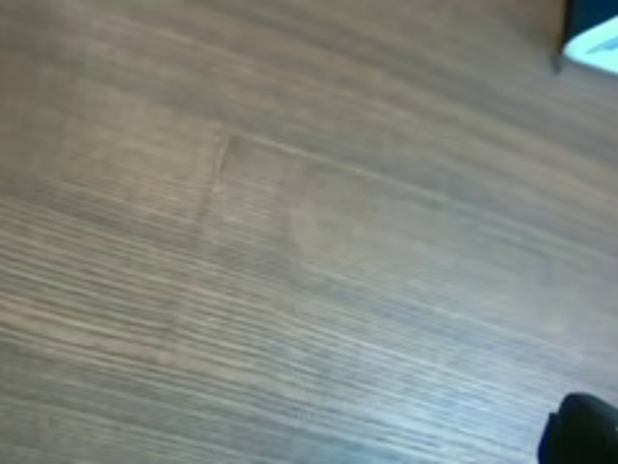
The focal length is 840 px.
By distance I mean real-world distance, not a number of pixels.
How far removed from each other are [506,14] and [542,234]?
0.336 ft

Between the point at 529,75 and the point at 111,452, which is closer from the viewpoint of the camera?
the point at 111,452

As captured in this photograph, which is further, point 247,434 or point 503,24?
point 503,24

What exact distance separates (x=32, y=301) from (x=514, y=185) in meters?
0.224

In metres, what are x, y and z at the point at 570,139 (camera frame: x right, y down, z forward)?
(0.119, -0.045, 0.419)

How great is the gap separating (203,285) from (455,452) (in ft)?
0.444

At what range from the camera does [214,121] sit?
0.331 m

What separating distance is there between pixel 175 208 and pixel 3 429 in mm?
103

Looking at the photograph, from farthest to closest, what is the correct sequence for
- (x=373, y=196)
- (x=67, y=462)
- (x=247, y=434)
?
1. (x=373, y=196)
2. (x=247, y=434)
3. (x=67, y=462)

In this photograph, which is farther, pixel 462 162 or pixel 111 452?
pixel 462 162

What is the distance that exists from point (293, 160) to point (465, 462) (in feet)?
0.492

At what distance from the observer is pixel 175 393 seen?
1.056ft

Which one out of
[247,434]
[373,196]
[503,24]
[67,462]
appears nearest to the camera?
[67,462]

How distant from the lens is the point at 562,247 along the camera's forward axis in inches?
16.33

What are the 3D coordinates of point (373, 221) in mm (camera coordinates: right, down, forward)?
(25, -5, 366)

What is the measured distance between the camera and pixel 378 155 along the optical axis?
0.368 m

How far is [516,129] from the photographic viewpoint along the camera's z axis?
0.404 metres

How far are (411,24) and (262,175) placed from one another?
3.96 inches

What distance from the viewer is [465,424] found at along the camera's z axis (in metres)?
0.386

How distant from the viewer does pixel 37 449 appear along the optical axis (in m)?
0.296

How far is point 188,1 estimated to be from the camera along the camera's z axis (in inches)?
12.84

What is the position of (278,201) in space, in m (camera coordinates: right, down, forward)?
(-0.014, -0.013, 0.344)

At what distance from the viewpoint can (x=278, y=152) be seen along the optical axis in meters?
0.345
